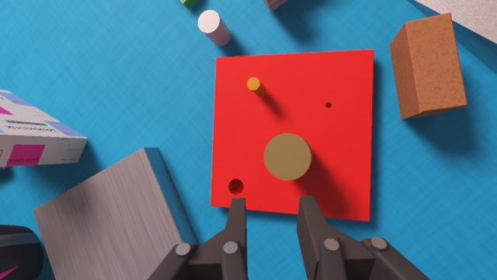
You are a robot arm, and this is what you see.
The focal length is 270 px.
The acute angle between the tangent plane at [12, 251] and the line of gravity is 15 degrees.
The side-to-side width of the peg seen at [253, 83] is 9 mm.
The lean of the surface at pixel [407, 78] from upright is 0 degrees.
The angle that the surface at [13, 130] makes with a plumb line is 0 degrees.
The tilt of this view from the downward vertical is 15 degrees.
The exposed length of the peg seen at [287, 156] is 45 mm.
